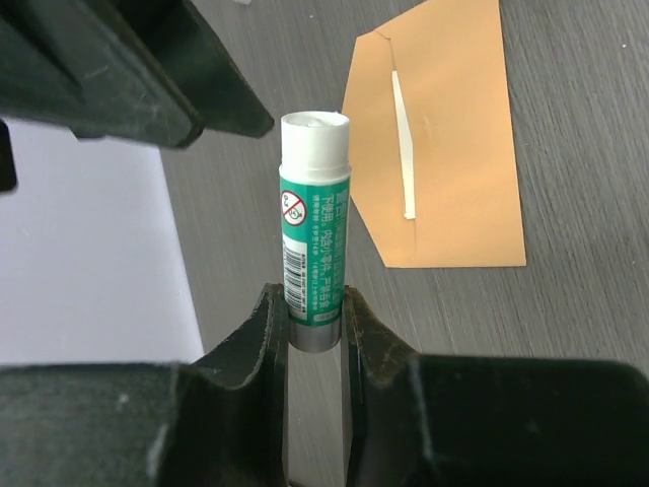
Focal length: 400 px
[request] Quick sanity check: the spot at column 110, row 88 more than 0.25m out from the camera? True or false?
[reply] False.
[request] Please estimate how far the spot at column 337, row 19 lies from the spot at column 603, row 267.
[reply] Around 0.32m.
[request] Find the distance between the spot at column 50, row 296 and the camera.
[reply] Around 0.58m.
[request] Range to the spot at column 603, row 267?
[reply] Around 0.26m.
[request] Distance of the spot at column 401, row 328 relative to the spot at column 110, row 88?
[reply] Around 0.32m.
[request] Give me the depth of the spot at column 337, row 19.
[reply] Around 0.39m.
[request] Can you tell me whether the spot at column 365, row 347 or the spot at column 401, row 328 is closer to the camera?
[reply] The spot at column 365, row 347.
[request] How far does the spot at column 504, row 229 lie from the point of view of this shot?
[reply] Around 0.30m.
